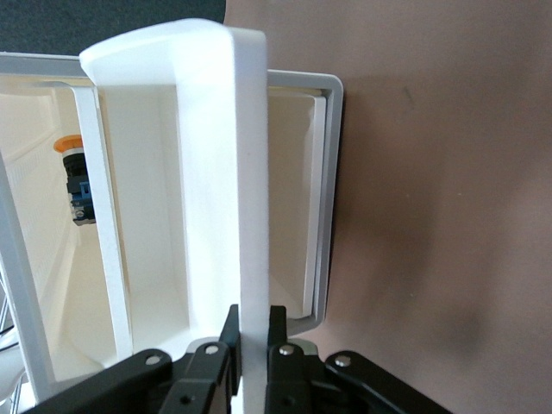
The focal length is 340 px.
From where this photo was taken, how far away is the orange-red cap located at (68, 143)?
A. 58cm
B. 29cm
B
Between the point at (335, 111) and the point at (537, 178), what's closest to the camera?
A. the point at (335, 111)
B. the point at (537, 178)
B
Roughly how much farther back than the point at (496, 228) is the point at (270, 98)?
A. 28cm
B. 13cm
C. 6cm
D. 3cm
B
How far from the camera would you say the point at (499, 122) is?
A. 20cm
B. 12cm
A
